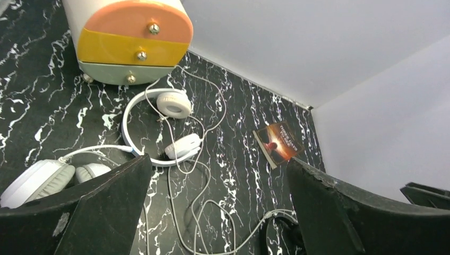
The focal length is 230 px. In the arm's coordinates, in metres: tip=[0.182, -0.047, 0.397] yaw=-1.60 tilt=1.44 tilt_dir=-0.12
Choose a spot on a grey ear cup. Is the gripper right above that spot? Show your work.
Grey ear cup: at (55, 183)
Going straight down, the gripper lands at: (99, 226)
Offset right in the image: about -0.088 m
Offset up in the image: about 0.041 m
Image right, in the arm's axes = (cos(yaw), sin(yaw)) = (cos(-1.60), sin(-1.60)) = (-0.029, -1.000)
Image up, in the arm's axes = (-sin(yaw), cos(yaw)) = (1.000, -0.029)
Move = offset right * image right + offset up * image up = -0.088 * (-0.029, -1.000) + 0.041 * (1.000, -0.029) = (0.044, 0.087) m
Target = tip + move = (0.182, -0.047) + (0.044, 0.087) = (0.226, 0.040) m
Distance to move = sqrt(0.044^2 + 0.087^2) = 0.097 m
Lined up (within 0.02 m)? 0.097 >= 0.02, so no
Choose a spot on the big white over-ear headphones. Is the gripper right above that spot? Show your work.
Big white over-ear headphones: at (172, 101)
Going straight down, the gripper lands at: (99, 226)
Offset right in the image: about 0.086 m
Offset up in the image: about 0.288 m
Image right, in the arm's axes = (cos(yaw), sin(yaw)) = (cos(-1.60), sin(-1.60)) = (-0.029, -1.000)
Image up, in the arm's axes = (-sin(yaw), cos(yaw)) = (1.000, -0.029)
Move = offset right * image right + offset up * image up = 0.086 * (-0.029, -1.000) + 0.288 * (1.000, -0.029) = (0.286, -0.094) m
Target = tip + move = (0.182, -0.047) + (0.286, -0.094) = (0.468, -0.141) m
Distance to move = sqrt(0.286^2 + (-0.094)^2) = 0.301 m
Lined up (within 0.02 m)? 0.301 >= 0.02, so no
